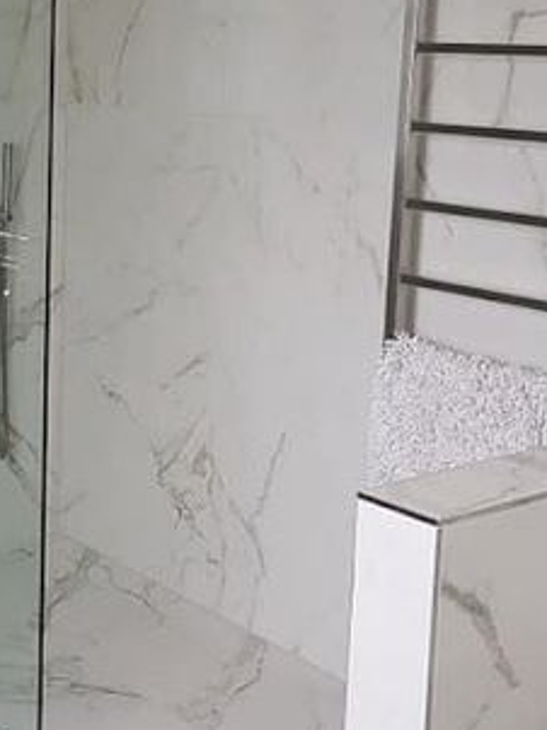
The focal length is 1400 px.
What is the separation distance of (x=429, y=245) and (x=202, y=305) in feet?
2.59

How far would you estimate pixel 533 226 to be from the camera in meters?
2.77

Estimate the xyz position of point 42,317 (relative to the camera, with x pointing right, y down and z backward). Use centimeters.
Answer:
(-46, -9, -275)

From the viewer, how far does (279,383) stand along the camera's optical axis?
3.43 metres

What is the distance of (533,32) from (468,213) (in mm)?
374

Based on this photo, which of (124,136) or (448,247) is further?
(124,136)

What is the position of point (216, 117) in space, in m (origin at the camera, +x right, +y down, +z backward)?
(-0.14, -0.62, -3.49)

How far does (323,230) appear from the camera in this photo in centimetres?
325

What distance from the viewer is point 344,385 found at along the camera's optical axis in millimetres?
3264

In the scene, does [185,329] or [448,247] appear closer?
[448,247]

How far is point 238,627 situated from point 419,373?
3.33 feet

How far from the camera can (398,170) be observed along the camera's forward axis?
295 cm

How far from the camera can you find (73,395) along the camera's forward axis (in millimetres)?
4083

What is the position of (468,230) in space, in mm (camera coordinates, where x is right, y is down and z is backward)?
(398, -279, -2946)

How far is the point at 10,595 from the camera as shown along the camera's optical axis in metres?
2.90

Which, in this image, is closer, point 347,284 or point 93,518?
point 347,284

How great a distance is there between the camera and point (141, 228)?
3781mm

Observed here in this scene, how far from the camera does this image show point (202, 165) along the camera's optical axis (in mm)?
3554

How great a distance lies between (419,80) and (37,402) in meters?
1.04

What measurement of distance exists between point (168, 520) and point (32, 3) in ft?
5.14

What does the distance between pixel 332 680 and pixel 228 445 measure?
627 millimetres
